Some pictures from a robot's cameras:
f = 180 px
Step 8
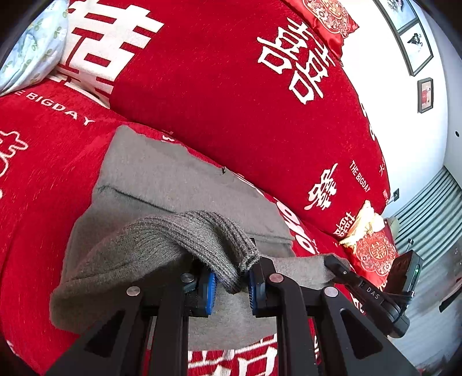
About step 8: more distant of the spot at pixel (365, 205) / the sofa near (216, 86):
The spot at pixel (365, 205)
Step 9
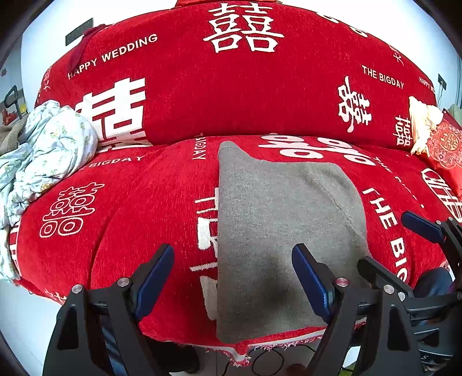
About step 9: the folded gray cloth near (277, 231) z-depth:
18 centimetres
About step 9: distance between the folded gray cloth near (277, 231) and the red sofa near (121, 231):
25 centimetres
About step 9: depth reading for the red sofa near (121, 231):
25 centimetres
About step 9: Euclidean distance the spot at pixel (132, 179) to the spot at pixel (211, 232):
29 centimetres
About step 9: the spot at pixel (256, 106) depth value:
49 centimetres
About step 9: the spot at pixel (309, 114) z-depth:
50 centimetres
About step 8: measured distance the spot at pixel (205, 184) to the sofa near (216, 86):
23 centimetres
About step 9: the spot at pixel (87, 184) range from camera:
36 centimetres
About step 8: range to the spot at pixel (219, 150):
45 centimetres
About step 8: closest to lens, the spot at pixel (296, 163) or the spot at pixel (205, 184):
The spot at pixel (205, 184)
